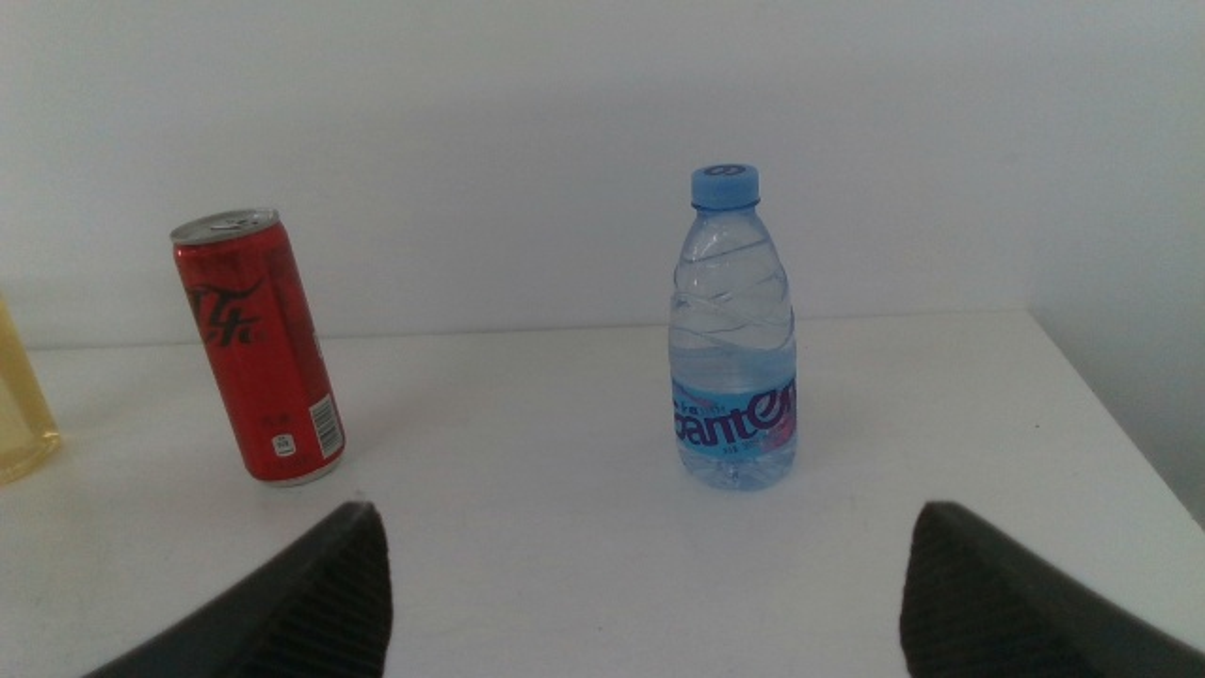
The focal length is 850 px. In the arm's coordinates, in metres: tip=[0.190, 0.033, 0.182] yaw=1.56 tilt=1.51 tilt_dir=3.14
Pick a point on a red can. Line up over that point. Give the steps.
Red can: pixel (236, 264)
Spot straight below the gripper: below the picture
Error right in the picture ≈ -0.193 m
Error up in the picture ≈ 0.305 m
Picture right, in the arm's axes = (cos(yaw), sin(yaw)) = (cos(1.56), sin(1.56)) = (0.011, 1.000)
Picture up, in the arm's axes = (-sin(yaw), cos(yaw)) = (-1.000, 0.011)
Move = error right · picture right + error up · picture up = -0.193 · (0.011, 1.000) + 0.305 · (-1.000, 0.011) = (-0.307, -0.190) m
Goal = tip + move = (0.190, 0.033) + (-0.307, -0.190) = (-0.117, -0.157) m
Distance to move = √((-0.307)² + (-0.190)²) = 0.361 m
Already lined up (within 0.02 m)? 0.361 ≥ 0.02, so no
